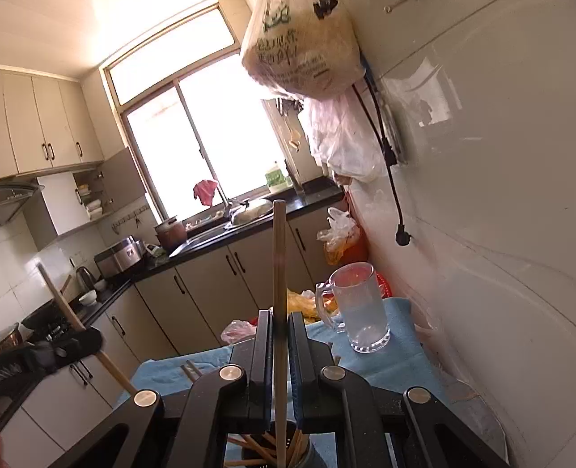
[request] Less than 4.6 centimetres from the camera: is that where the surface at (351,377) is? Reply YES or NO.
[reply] NO
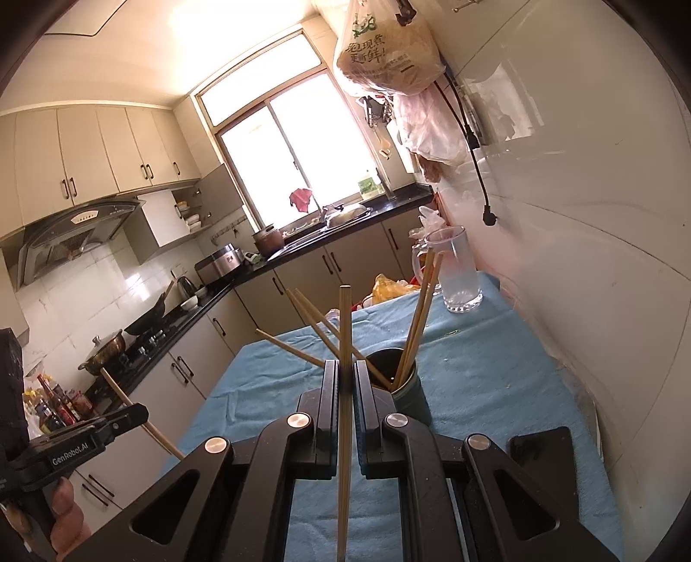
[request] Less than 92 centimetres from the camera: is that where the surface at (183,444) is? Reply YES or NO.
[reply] YES
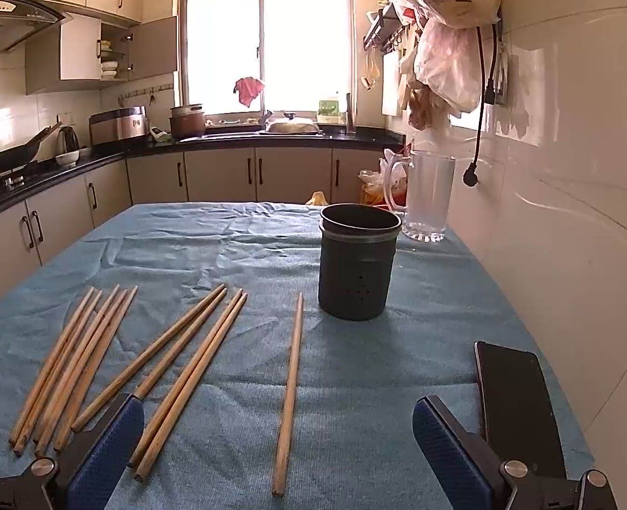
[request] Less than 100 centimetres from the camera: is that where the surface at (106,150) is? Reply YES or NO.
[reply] NO
